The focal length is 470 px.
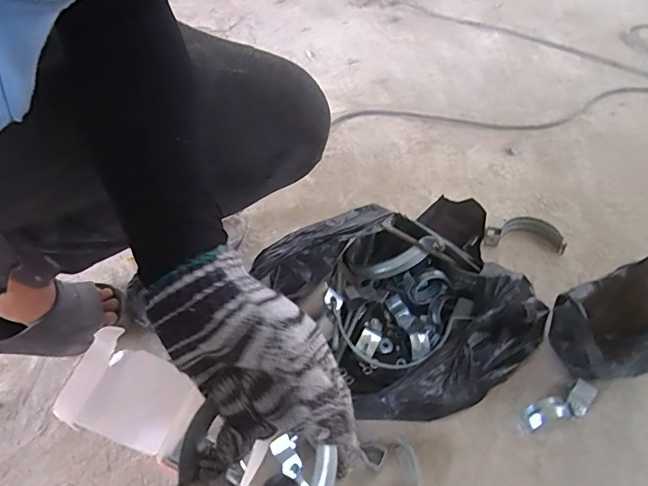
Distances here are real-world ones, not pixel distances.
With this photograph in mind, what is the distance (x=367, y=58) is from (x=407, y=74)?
0.127 m

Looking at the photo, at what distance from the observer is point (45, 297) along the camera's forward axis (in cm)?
60.2

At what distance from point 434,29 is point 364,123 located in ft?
1.962

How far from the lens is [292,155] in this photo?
516 millimetres

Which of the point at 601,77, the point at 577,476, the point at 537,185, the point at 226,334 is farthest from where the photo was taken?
the point at 601,77

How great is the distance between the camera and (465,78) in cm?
118.9

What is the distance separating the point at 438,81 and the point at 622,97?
0.414 meters

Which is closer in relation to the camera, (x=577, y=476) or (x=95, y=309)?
(x=577, y=476)

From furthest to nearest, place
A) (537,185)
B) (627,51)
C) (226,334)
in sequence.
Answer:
(627,51) > (537,185) > (226,334)

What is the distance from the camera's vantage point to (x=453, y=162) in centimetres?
93.8

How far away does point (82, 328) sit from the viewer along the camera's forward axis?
64.5cm

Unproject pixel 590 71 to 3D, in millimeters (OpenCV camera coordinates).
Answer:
(649, -419, 1133)

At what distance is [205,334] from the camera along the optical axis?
27.7 centimetres

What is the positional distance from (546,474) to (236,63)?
56.8cm

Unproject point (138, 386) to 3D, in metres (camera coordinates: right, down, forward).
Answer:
(-0.225, 0.174, 0.563)

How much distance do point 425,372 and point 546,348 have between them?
20.8 cm

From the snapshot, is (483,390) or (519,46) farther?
(519,46)

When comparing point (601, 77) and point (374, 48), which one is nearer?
point (601, 77)

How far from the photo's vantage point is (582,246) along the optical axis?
2.485ft

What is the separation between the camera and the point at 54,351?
64.3cm

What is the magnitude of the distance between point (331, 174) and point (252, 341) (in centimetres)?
70.0

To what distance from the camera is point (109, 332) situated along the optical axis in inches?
22.69

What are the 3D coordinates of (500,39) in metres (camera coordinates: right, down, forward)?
(0.514, -0.594, 1.358)
